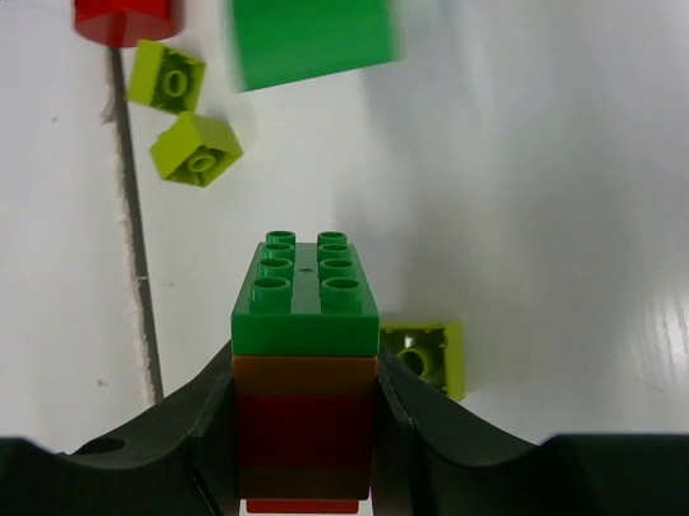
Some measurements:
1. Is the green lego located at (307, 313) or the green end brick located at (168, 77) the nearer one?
The green lego.
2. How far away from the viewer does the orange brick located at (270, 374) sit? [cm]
10.8 centimetres.
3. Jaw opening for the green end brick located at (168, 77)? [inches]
1.4 inches.
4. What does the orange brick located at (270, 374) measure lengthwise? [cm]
3.1 centimetres.
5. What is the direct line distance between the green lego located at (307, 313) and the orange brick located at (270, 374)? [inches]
0.6 inches.
